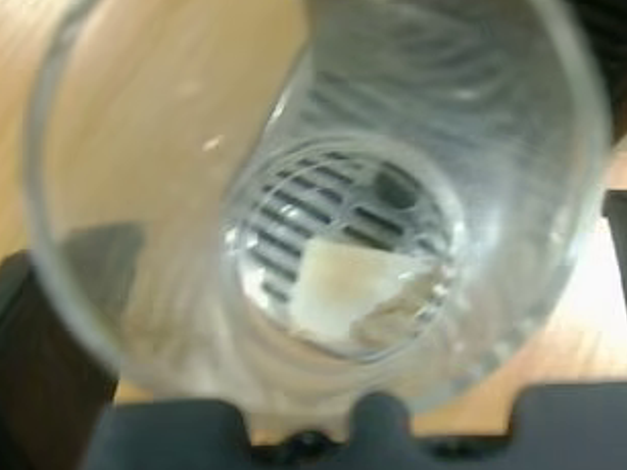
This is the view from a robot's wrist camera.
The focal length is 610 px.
- Please report the distance between the lens and point x=19, y=464. Use inches. Reply in plain English.
- Its depth is about 3.2 inches.
- Please report the distance between the lens and point x=601, y=72. Use inches. Reply in plain English.
- Its depth is about 4.6 inches.
- Please report the distance between the lens and point x=15, y=377. Use inches. Reply in plain English.
- Its depth is about 3.2 inches.
- Please report the distance between the lens and point x=21, y=458. Use inches. Reply in plain English.
- Its depth is about 3.2 inches.
- Please report the distance between the lens and point x=56, y=379. Use inches. Reply in plain English.
- Its depth is about 3.6 inches.
- Please report the distance between the lens and point x=80, y=360. Use inches. Reply in plain English.
- Its depth is about 3.8 inches.
- Looking at this photo, what's the depth of point x=29, y=276? Use inches. Reply in plain English.
- It's 3.6 inches away.
